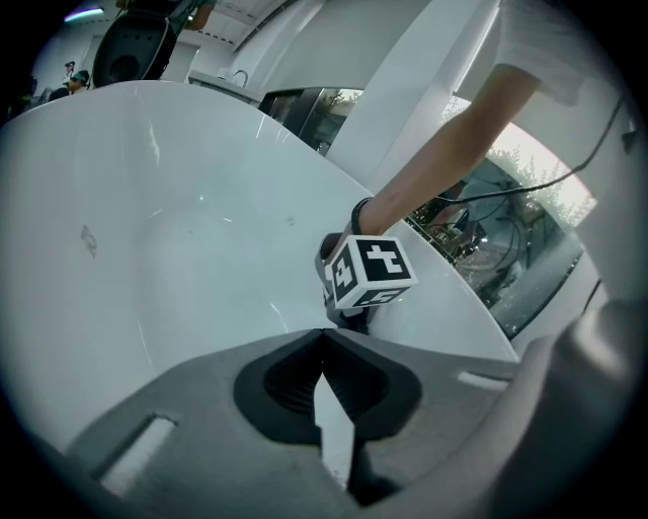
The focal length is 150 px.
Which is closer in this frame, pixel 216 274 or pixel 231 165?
pixel 216 274

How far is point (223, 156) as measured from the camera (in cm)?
53.2

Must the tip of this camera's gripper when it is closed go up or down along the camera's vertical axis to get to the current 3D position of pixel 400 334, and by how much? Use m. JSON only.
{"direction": "down", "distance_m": 0.091}

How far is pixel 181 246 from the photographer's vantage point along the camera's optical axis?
1.425 feet

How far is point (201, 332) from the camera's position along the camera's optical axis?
314 mm

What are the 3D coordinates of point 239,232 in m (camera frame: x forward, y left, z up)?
(0.557, 0.338, 0.098)

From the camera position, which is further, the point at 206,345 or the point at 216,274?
the point at 216,274

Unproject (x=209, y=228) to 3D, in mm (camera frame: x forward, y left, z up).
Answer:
(524, 464, 116)

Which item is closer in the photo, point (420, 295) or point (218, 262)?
point (420, 295)

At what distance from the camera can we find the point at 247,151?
53.5 centimetres

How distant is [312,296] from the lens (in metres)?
0.394

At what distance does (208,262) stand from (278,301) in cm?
28.2

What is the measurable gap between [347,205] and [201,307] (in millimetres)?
482

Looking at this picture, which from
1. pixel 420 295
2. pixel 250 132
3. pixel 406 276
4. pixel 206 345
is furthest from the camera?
pixel 250 132

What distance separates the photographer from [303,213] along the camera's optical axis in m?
0.433

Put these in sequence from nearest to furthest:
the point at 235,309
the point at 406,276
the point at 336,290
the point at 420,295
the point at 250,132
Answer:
the point at 406,276 < the point at 336,290 < the point at 420,295 < the point at 235,309 < the point at 250,132

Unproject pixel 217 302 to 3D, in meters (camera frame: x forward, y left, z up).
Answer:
(0.381, 0.311, -0.131)

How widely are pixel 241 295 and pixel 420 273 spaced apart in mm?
463

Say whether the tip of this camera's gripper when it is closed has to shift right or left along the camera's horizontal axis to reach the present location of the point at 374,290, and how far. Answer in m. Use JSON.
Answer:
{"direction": "right", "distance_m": 0.039}

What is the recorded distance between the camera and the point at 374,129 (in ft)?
1.178

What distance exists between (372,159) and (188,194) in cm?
74.7

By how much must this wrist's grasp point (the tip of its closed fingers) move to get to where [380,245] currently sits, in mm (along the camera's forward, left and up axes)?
(55, -54, 66)

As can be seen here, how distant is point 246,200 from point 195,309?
445 mm

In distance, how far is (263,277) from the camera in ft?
1.563

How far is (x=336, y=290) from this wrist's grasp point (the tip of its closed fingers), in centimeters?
7.2

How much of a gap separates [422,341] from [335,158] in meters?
0.541

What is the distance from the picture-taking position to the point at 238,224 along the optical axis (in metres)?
0.572
